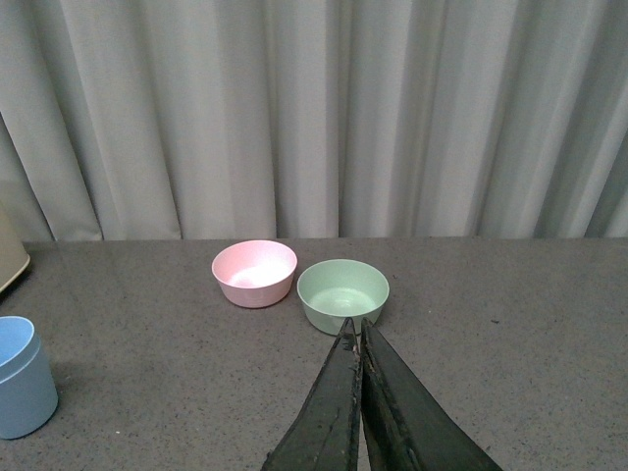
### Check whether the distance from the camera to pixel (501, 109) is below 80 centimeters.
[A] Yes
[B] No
A

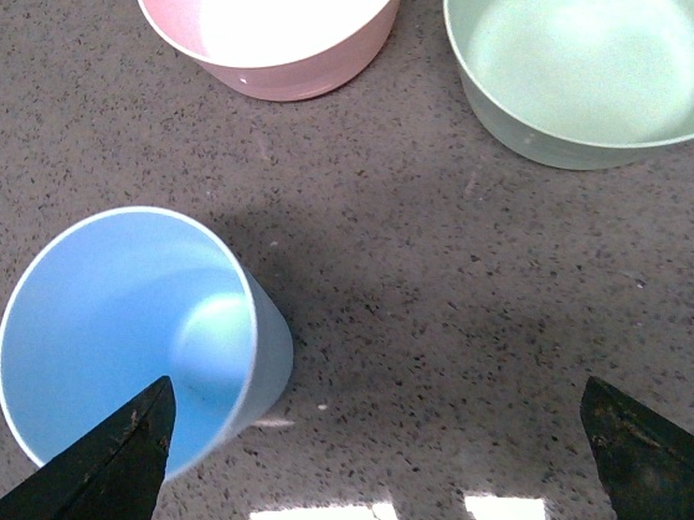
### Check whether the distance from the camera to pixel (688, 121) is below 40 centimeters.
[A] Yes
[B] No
A

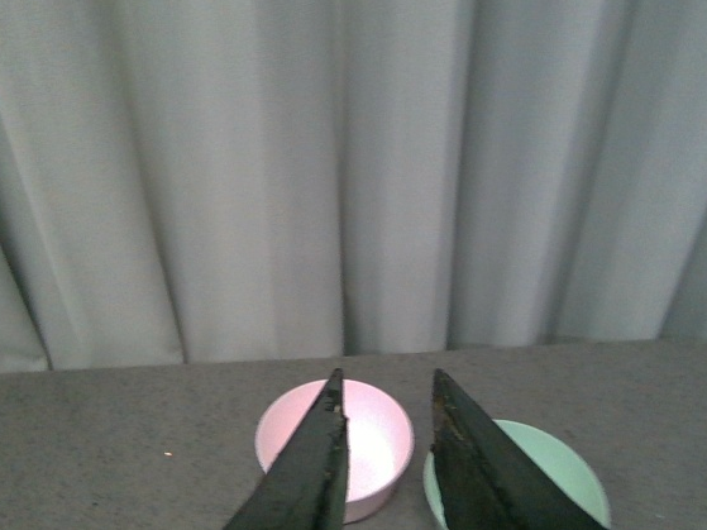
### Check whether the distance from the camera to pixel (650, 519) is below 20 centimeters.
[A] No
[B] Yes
A

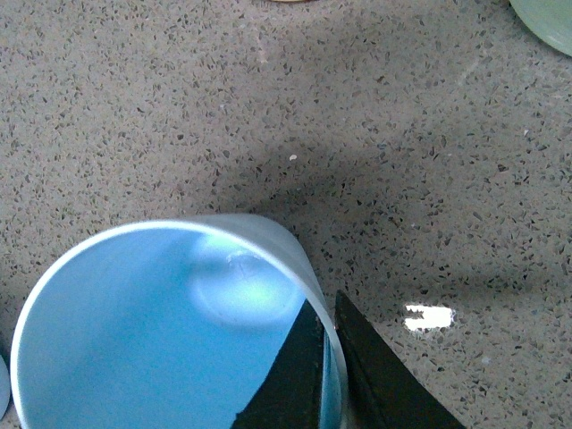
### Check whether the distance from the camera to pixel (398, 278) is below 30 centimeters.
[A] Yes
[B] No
A

